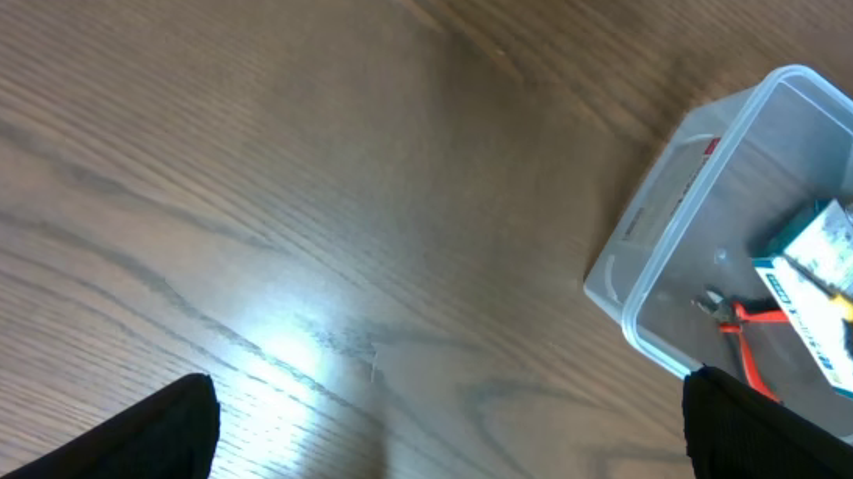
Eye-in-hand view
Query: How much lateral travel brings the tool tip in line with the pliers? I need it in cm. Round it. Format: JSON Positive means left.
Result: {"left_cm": -20}
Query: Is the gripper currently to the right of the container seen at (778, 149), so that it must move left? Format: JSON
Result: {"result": false}
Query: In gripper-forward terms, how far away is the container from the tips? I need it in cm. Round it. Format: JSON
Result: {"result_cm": 30}
